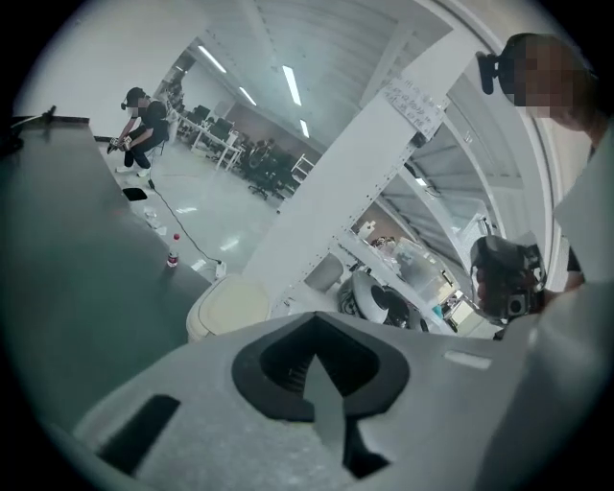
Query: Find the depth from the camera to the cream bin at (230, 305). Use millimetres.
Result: about 397 millimetres
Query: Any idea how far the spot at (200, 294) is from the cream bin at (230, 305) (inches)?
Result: about 18.4 inches
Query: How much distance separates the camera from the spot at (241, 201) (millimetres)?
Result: about 2779 millimetres
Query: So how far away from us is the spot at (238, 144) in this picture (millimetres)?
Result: about 3589 millimetres
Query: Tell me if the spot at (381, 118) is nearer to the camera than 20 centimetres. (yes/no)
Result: no
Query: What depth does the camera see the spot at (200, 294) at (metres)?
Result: about 0.671 metres
